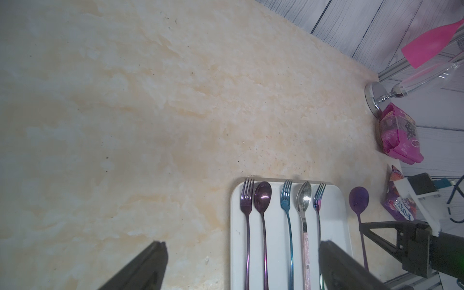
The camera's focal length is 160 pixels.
Query: How close are the fingertips to the white tray at [334, 224], distance-wise?
a) 262 mm
b) 374 mm
c) 763 mm
d) 534 mm
Result: b
Query: How close are the fingertips to the silver spoon at [303, 196], distance-wise?
a) 278 mm
b) 138 mm
c) 1131 mm
d) 561 mm
Result: a
Query: How close are the fingertips to the purple fork at [247, 190], distance-wise?
a) 92 mm
b) 192 mm
Result: b
Query: How close are the fingertips to the purple spoon at [356, 206], distance-wise?
a) 225 mm
b) 980 mm
c) 368 mm
d) 600 mm
Result: c
